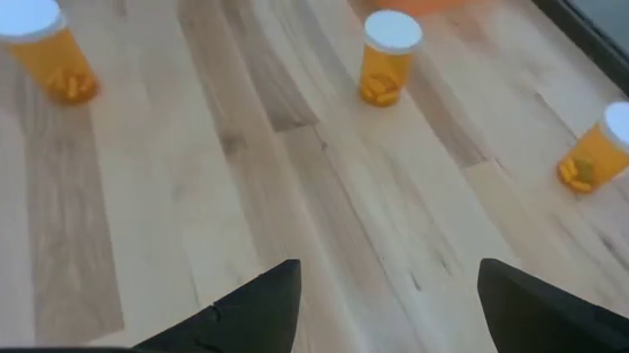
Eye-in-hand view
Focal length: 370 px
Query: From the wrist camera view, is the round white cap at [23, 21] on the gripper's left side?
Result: yes
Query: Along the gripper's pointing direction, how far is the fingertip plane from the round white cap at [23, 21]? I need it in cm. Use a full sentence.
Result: Along the gripper's pointing direction, the round white cap at [23, 21] lies ahead of the fingertips by 17.7 cm.
